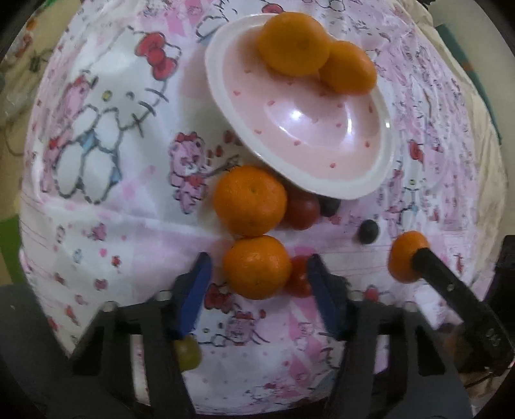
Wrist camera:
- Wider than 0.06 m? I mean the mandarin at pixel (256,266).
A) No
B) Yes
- A) No
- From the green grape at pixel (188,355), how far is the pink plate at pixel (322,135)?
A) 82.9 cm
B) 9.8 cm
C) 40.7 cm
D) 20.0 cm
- D) 20.0 cm
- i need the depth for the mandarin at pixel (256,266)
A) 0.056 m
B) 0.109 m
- B) 0.109 m
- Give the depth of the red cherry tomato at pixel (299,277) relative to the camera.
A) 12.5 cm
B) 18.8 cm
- A) 12.5 cm
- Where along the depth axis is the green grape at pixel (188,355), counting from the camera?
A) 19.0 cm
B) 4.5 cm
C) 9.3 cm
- C) 9.3 cm
